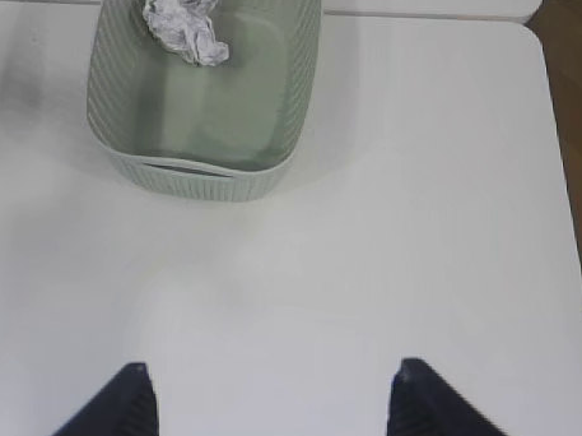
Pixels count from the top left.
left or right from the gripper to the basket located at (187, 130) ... left
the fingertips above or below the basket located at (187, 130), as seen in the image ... below
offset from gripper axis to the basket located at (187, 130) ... left 0.061 m and down 0.054 m
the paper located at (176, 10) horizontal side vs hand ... left
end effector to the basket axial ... 0.416 m
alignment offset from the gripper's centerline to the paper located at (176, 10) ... left 0.065 m and up 0.038 m
